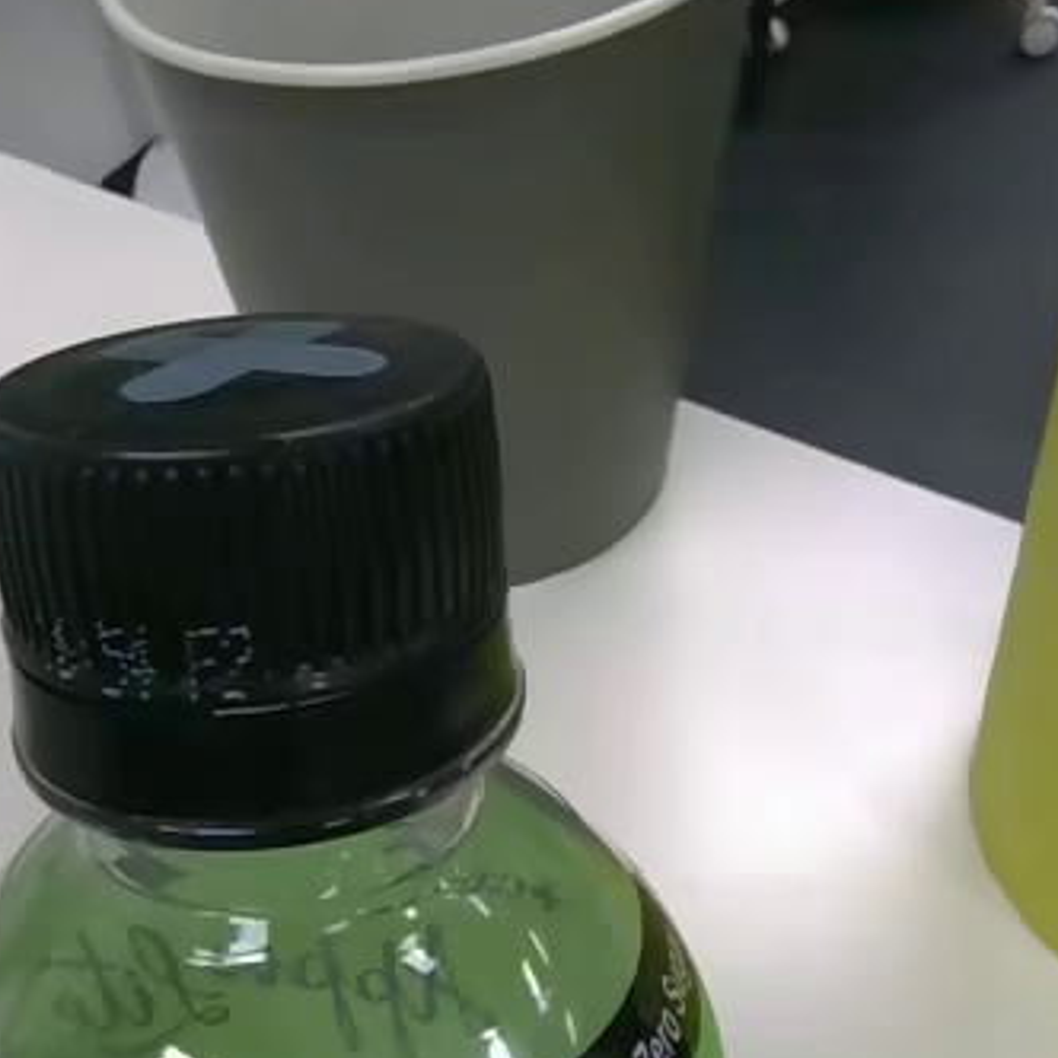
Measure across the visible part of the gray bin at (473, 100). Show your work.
Actual size ≈ 17.8 cm
Opposite edges: (151, 83), (711, 204)
Size in pixels = √((711 - 151)² + (204 - 83)²) = 573 px
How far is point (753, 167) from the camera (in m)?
1.859
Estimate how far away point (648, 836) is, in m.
0.427
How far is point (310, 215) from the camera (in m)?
0.363
